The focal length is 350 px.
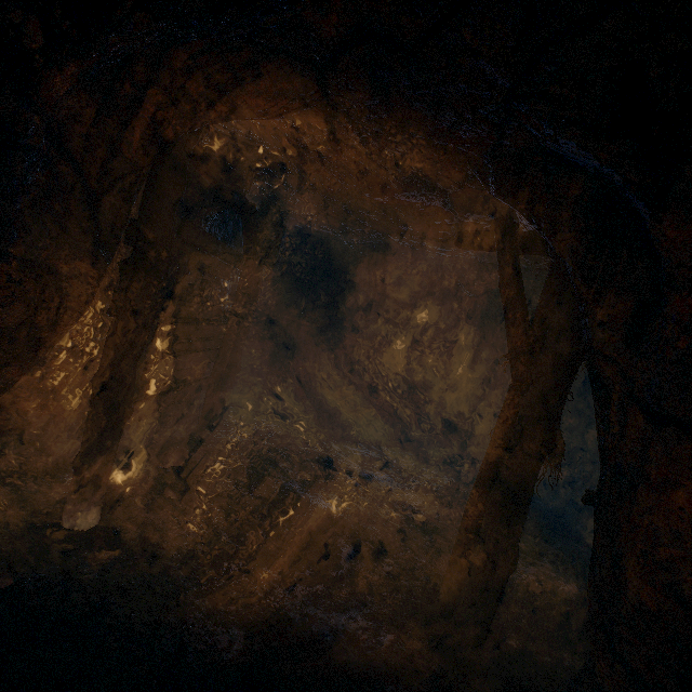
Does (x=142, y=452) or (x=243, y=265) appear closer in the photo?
(x=142, y=452)

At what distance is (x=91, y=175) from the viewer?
2938 mm

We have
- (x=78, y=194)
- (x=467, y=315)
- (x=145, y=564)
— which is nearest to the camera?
(x=78, y=194)

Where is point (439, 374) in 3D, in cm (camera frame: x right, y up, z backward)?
(226, -69, -838)

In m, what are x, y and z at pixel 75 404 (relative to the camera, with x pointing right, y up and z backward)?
(-3.28, -0.71, -4.19)

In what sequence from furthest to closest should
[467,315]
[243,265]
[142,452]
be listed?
[467,315] → [243,265] → [142,452]

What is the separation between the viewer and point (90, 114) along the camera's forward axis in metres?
2.75

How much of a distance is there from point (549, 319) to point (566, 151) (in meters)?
1.55

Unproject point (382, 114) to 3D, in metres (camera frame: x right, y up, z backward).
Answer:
(0.32, 2.05, -3.06)

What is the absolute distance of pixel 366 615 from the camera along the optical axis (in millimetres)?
3492

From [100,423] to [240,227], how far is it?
5.01 metres

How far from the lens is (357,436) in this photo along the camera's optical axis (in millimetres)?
8438

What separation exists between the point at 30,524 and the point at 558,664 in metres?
5.54

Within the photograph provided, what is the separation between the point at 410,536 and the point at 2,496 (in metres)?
4.88

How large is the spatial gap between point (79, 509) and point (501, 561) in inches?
166

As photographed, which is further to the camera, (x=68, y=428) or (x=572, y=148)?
(x=68, y=428)

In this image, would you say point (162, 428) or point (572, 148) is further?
point (162, 428)

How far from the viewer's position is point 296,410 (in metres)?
8.45

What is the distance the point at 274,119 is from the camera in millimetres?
3354

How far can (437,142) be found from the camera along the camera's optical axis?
3193 millimetres

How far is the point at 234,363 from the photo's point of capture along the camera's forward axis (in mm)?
6852

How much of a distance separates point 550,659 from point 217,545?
148 inches

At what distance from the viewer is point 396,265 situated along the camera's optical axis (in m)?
7.71
